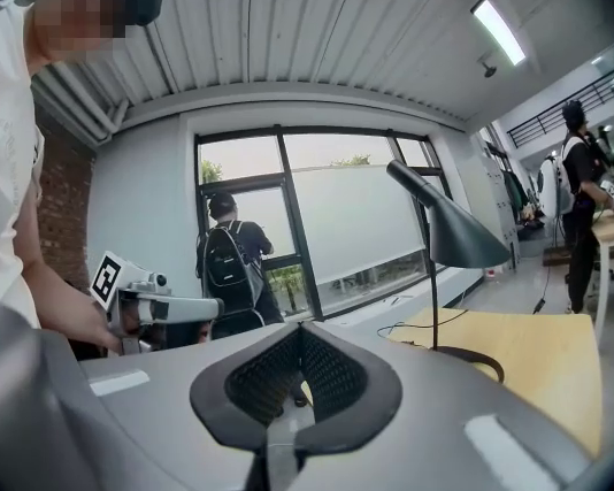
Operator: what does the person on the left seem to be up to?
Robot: holding a handheld gripper device
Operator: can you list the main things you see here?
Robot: desk lamp, wooden table, window, blind, backpack, gripper, people, ceiling light
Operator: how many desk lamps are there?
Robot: just one
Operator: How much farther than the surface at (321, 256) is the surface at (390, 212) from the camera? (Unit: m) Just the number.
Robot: 0.3
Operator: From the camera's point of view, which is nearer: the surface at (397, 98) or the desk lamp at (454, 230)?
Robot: desk lamp at (454, 230)
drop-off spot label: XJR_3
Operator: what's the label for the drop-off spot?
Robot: the drop-off spot is labelled XJR_3.
